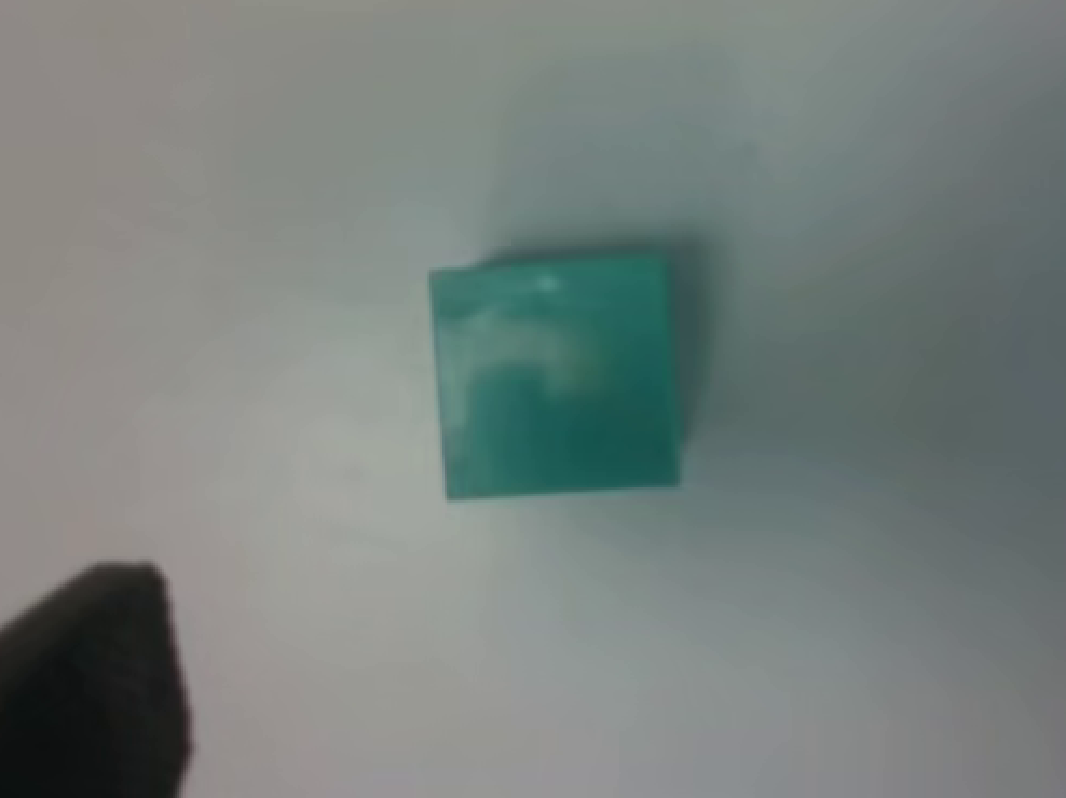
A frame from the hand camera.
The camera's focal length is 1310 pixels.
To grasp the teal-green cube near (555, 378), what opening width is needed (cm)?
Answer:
4.1 cm
